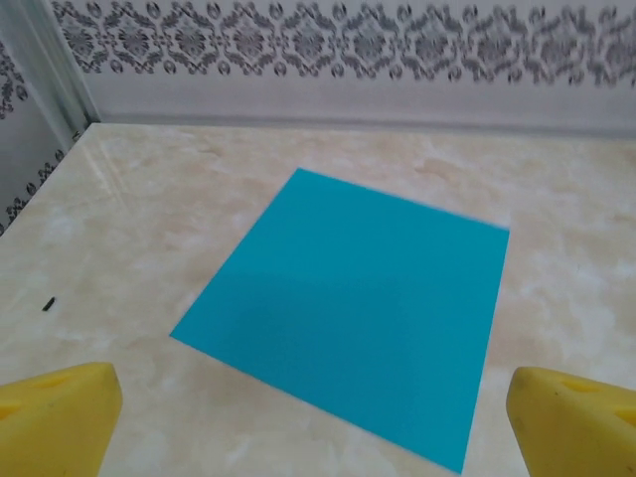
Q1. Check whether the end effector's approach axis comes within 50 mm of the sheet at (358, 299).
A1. no

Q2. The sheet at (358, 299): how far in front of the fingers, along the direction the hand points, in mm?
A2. About 161 mm along the axis.

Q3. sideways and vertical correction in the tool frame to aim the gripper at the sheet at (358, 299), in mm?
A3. Go 31 mm to the right and 86 mm down.

